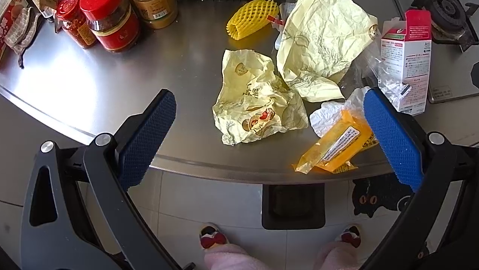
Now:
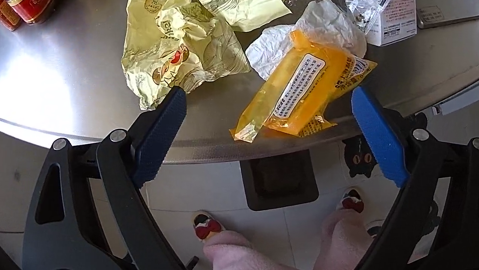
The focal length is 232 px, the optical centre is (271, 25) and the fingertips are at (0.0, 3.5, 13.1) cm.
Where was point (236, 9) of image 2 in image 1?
[308, 89]
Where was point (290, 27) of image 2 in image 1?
[341, 105]
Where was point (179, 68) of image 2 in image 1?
[266, 123]
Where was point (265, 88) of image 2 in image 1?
[319, 142]
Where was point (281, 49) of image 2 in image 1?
[333, 118]
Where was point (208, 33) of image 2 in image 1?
[287, 102]
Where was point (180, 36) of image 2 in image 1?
[265, 100]
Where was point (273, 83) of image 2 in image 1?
[325, 140]
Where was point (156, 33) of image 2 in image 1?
[241, 91]
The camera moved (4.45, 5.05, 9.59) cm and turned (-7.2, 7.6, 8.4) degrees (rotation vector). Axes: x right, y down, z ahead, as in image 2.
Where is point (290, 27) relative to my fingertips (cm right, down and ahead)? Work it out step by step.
In image 1: (341, 105)
Lens distortion: too large to triangulate
Estimated depth ≈ 18.0 cm
Right of the camera = (x - centre x) * depth / focal length = (290 - 271) * 18.0 / 232 = 1.5 cm
Down from the camera = (y - centre y) * depth / focal length = (27 - 25) * 18.0 / 232 = 0.2 cm
Offset = (right, down, depth) - fingertips = (1.5, 0.2, 18.0) - (0.0, 3.5, 13.1) = (1.5, -3.3, 4.9) cm
If I closed now, would that point be between the fingertips? no
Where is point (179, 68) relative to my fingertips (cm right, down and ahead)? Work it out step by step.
In image 1: (266, 123)
Lens distortion: too large to triangulate
Estimated depth ≈ 16.5 cm
Right of the camera ≈ -7.0 cm
Down from the camera ≈ 3.3 cm
Offset = (right, down, depth) - fingertips = (-7.0, 3.3, 16.5) - (0.0, 3.5, 13.1) = (-7.0, -0.2, 3.4) cm
If I closed now, would that point be between the fingertips? no
